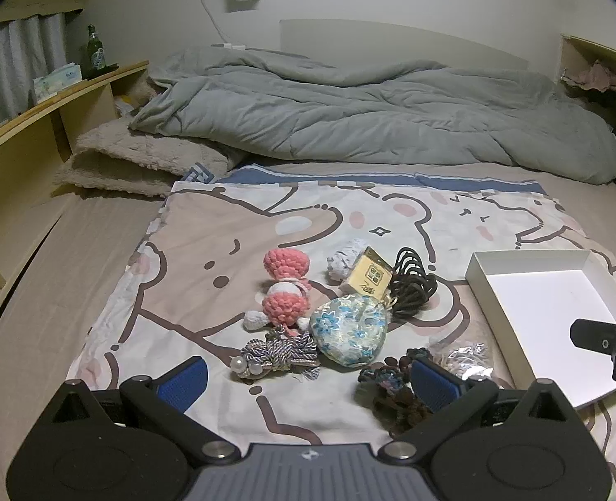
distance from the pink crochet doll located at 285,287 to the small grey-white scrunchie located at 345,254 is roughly 10.7 cm
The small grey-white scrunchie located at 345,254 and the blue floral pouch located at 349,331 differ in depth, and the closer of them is the blue floral pouch.
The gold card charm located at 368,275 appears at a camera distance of 40.4 cm.
